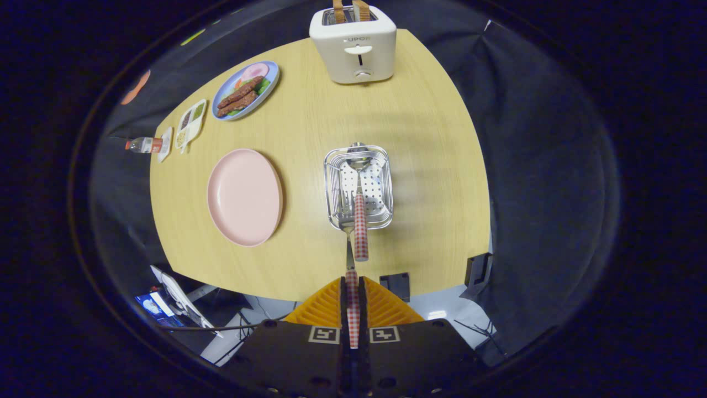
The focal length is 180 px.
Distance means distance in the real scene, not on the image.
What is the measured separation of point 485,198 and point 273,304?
179.5cm

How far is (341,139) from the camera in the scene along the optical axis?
0.299 meters

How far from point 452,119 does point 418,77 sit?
0.134 metres

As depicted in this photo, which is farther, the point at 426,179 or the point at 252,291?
the point at 252,291

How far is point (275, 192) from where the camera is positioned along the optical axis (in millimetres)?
306

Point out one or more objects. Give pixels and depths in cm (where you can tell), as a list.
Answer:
- wire cutlery holder [376,189]
- food plate [246,90]: 25.1 cm
- table [310,139]: 30.3 cm
- spoon [359,215]
- bottle [143,145]
- toaster [353,46]

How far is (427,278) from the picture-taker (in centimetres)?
30.2

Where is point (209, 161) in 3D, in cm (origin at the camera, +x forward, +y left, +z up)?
(31.8, 37.7, 12.2)

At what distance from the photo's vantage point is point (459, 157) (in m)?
0.282

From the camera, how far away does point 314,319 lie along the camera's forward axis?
7.6 cm

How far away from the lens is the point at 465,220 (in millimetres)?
287

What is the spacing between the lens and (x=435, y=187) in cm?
28.9

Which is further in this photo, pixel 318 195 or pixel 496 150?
pixel 496 150

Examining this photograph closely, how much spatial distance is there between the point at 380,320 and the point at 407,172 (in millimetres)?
263

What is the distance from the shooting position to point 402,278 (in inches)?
11.75

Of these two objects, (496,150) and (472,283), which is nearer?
(472,283)

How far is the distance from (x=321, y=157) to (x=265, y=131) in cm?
15.1

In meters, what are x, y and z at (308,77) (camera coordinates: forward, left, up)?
(0.284, 0.111, 0.321)
